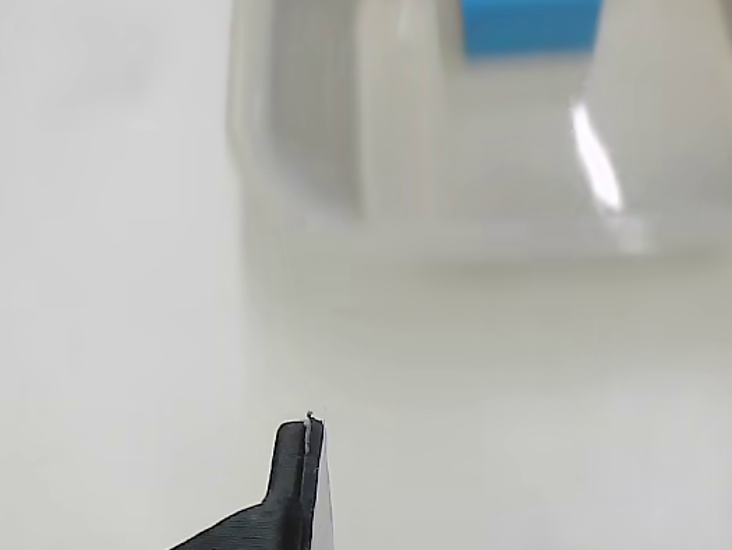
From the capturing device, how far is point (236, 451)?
0.315 m

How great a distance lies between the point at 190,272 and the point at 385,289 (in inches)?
2.75

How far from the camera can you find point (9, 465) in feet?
1.057

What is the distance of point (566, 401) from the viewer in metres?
0.307

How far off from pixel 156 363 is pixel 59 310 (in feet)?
0.150

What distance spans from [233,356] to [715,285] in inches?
6.58

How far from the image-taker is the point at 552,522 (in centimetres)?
29.5

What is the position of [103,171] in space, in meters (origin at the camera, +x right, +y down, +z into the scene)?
(-0.101, -0.040, 0.353)

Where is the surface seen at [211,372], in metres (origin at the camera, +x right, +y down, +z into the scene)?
(-0.053, 0.033, 0.325)

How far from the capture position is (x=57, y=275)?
0.342 m

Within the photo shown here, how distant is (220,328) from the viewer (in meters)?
0.329

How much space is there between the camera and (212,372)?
325 mm

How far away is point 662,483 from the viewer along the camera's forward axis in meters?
0.294

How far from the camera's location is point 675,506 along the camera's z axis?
29.1 centimetres

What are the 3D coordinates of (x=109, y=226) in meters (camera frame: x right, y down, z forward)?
(-0.096, -0.018, 0.345)

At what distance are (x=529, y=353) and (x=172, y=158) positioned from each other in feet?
0.488

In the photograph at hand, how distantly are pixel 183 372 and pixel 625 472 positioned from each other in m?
0.152
